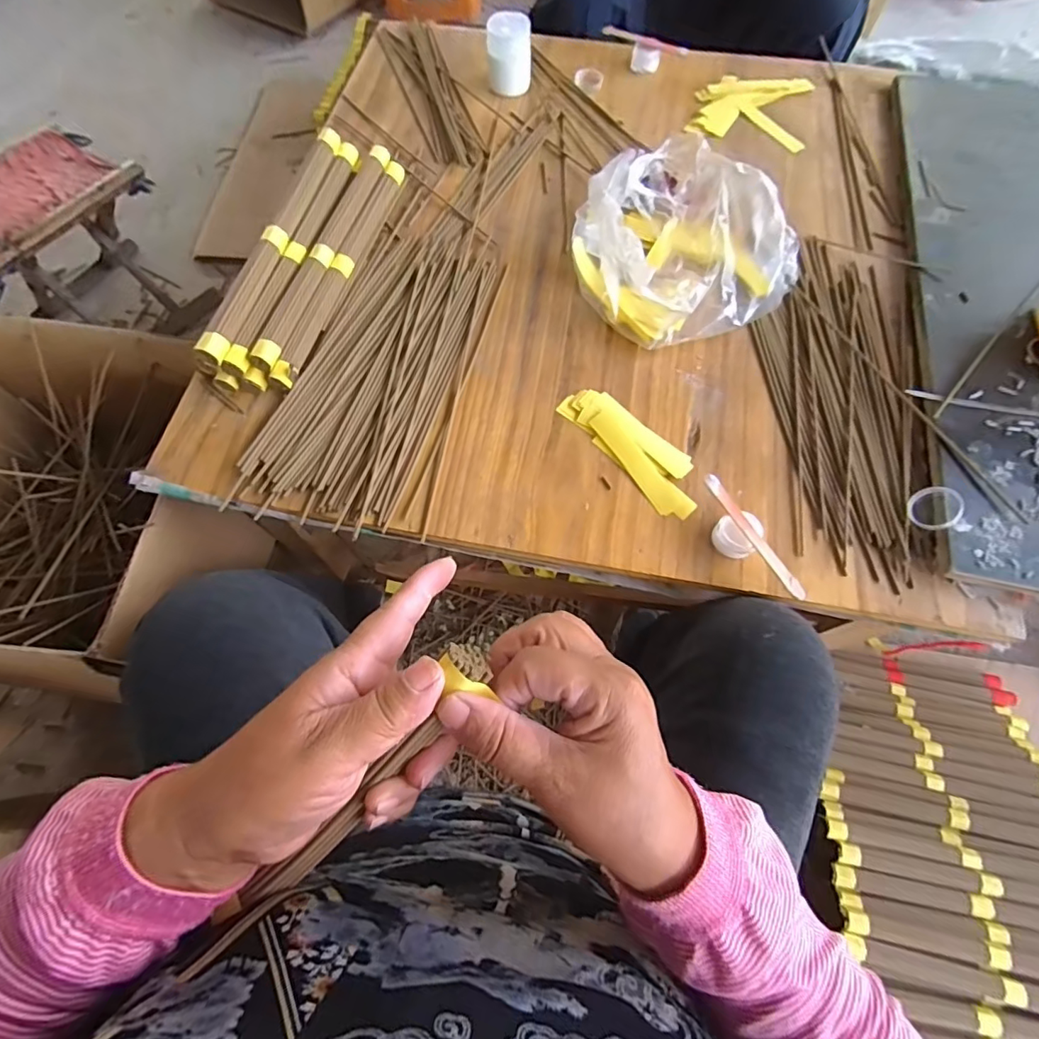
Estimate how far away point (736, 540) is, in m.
0.432
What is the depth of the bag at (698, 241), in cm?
53.0
